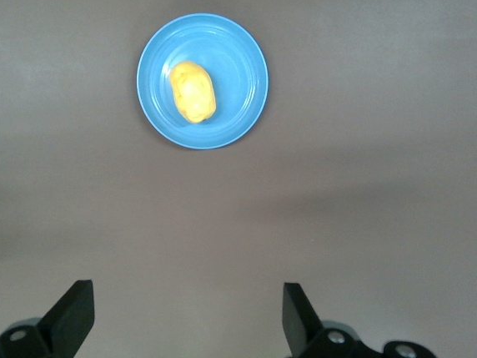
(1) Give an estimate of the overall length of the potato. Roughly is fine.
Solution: Around 9 cm long.
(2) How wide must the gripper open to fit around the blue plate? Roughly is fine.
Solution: Maybe 20 cm.
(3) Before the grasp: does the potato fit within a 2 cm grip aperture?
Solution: nope
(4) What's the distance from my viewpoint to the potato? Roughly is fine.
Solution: The depth is 46 cm.
